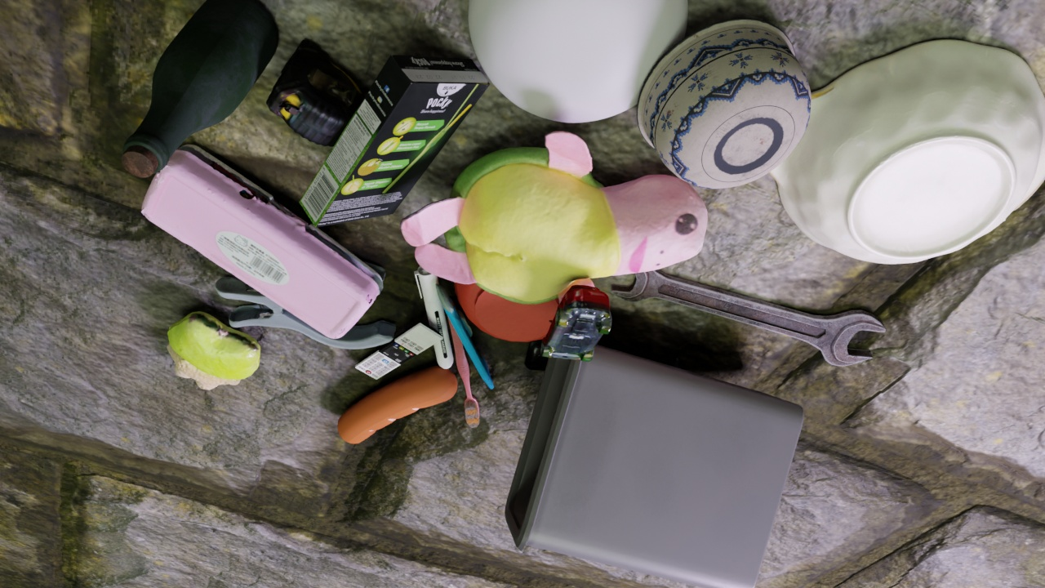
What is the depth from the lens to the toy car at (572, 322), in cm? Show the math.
Opposite edges: (577, 285), (577, 359)
Physical size across the view ≈ 5.9 cm
Size in the image = 359 − 285 = 74 px
Focal length ≈ 750 px
Depth = focal length × physical size ÷ size in the image = 750 × 5.9 ÷ 74 = 59.8 cm
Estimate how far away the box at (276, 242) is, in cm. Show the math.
Opposite edges: (156, 173), (365, 312)
Physical size across the view ≈ 21.3 cm
Size in the image = √((365 − 156)² + (312 − 173)²) = 251 px
Depth = focal length × physical size ÷ size in the image = 750 × 21.3 ÷ 251 = 63.6 cm
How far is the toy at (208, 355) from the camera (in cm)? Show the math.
Opposite edges: (167, 347), (260, 347)
Physical size across the view ≈ 9.5 cm
Size in the image = 260 − 167 = 93 px
Depth = focal length × physical size ÷ size in the image = 750 × 9.5 ÷ 93 = 76.6 cm
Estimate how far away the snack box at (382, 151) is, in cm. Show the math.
Opposite edges: (448, 58), (322, 226)
Physical size across the view ≈ 15.4 cm
Size in the image = √((448 − 322)² + (226 − 58)²) = 210 px
Depth = focal length × physical size ÷ size in the image = 750 × 15.4 ÷ 210 = 55.0 cm
